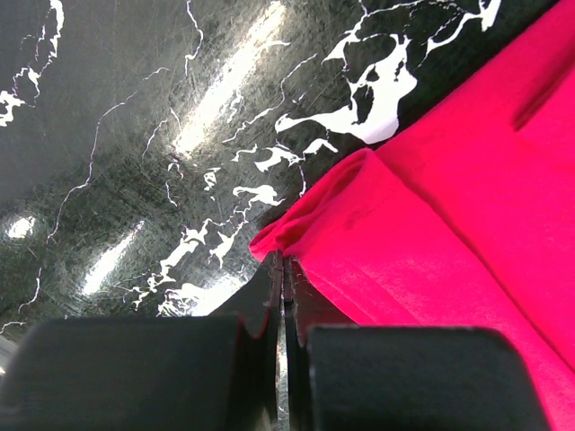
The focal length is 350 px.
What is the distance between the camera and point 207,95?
0.145 m

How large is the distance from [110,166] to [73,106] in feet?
0.099

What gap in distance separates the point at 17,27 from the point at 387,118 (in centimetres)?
15.6

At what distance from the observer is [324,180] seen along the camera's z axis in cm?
14.8

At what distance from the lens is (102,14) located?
0.136 metres

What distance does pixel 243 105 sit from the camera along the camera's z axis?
0.144m

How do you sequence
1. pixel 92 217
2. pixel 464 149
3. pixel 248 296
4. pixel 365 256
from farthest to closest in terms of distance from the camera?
pixel 92 217
pixel 365 256
pixel 464 149
pixel 248 296

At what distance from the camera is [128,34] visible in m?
0.138

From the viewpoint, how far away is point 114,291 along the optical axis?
8.31 inches

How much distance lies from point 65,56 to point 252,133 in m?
0.085

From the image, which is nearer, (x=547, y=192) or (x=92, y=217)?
(x=547, y=192)

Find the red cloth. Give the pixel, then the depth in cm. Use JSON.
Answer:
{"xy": [432, 206], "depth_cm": 14.3}

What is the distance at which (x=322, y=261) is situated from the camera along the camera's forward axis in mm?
155

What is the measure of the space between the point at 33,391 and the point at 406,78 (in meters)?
0.137

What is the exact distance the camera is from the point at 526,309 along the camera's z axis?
0.165 metres

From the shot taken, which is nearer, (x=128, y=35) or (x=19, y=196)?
(x=128, y=35)

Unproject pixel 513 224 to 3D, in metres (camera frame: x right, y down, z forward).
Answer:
(0.093, 0.002, 0.144)

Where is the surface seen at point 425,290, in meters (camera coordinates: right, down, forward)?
(0.064, 0.033, 0.163)
